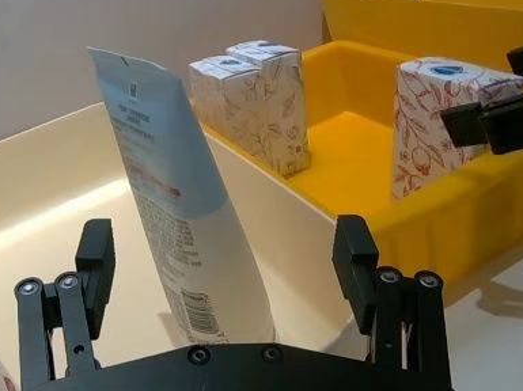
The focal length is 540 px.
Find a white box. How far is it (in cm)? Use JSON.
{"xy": [284, 132], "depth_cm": 41.1}
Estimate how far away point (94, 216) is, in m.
0.460
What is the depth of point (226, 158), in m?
0.343
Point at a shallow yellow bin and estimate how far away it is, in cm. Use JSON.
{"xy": [378, 3], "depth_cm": 42.6}
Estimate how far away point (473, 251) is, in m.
0.287
